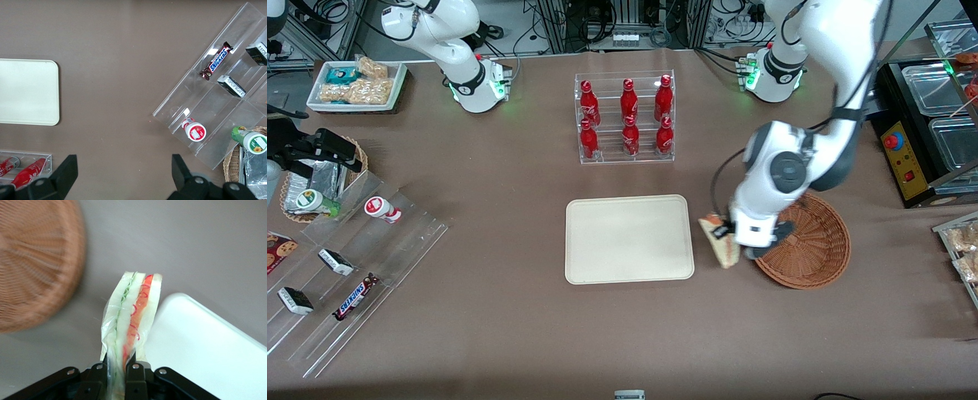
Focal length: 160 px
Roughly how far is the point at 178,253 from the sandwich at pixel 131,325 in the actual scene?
216 mm.
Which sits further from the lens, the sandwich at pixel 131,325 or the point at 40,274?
The point at 40,274.
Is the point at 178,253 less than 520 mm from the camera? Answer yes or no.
Yes.
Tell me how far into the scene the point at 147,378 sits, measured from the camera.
109 mm.
